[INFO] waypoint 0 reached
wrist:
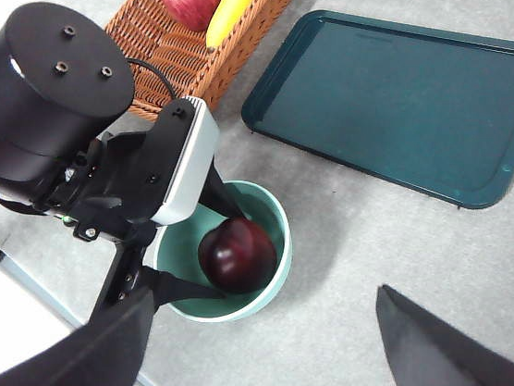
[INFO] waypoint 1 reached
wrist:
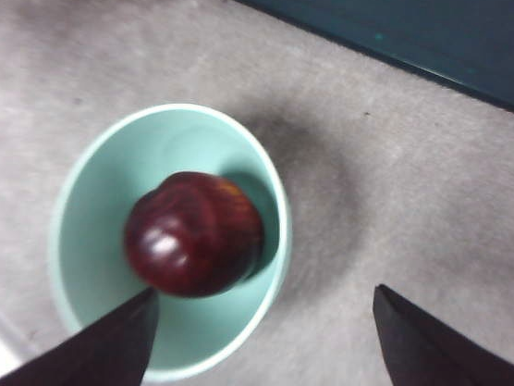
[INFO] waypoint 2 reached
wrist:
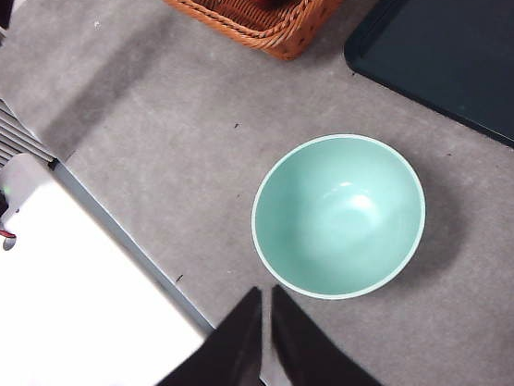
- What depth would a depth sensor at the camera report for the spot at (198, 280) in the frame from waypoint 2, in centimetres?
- Around 36.7cm.
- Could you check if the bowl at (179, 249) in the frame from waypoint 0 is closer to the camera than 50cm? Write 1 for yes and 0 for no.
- 1
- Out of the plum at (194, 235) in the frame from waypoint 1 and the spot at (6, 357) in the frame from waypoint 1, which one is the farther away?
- The farther one is the spot at (6, 357) in the frame from waypoint 1.
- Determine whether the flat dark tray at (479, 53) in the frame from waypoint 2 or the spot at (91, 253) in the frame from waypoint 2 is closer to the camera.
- It looks like the flat dark tray at (479, 53) in the frame from waypoint 2 is nearer.
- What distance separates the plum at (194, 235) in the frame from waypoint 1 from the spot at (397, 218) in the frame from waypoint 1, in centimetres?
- Straight line: 9.9cm.
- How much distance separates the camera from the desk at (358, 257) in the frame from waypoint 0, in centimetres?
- I'd say 34.6cm.
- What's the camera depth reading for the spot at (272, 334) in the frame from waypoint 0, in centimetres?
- 34.4cm or so.
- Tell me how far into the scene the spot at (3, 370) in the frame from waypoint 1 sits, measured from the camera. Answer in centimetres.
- 27.7cm.
